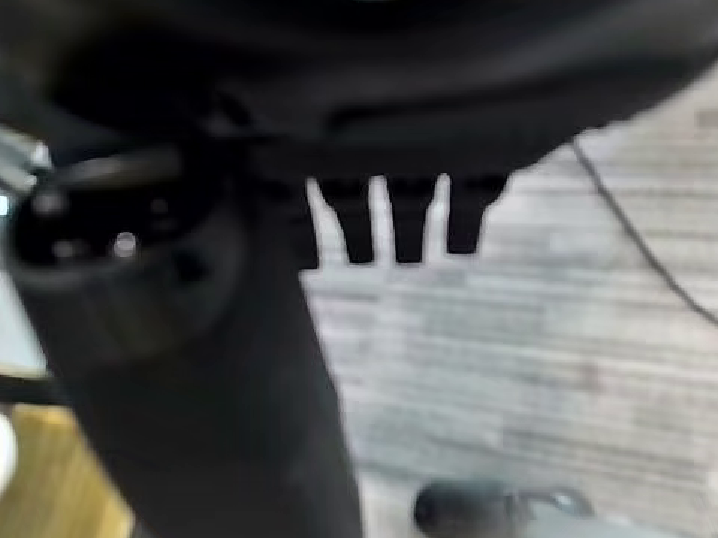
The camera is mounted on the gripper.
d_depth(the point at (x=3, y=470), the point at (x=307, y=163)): 12.3 in
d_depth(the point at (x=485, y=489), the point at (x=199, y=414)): 16.1 in
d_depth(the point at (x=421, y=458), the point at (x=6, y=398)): 5.0 in
